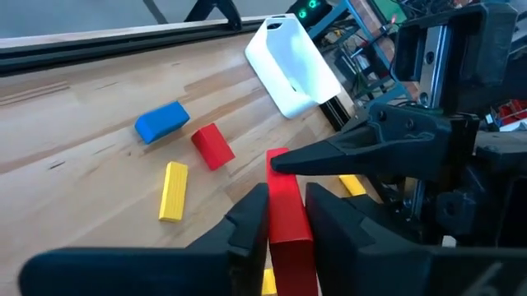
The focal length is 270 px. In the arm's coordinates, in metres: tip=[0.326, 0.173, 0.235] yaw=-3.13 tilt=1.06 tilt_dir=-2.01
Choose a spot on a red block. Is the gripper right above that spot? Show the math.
Red block: at (287, 226)
Spot straight below the gripper: (286, 198)
Offset right in the image ≈ -0.006 m
Offset up in the image ≈ -0.014 m
Image right, in the arm's axes = (cos(yaw), sin(yaw)) = (cos(-3.13), sin(-3.13)) = (-1.000, -0.012)
Image up, in the arm's axes = (-sin(yaw), cos(yaw)) = (0.012, -1.000)
Move = offset right × image right + offset up × image up = -0.006 × (-1.000, -0.012) + (-0.014) × (0.012, -1.000) = (0.006, 0.014) m
Goal = tip + move = (0.326, 0.173) + (0.006, 0.014) = (0.332, 0.187) m
Length of the move = √(0.006² + 0.014²) = 0.015 m
Lined up (within 0.02 m)? 0.015 < 0.02, so yes
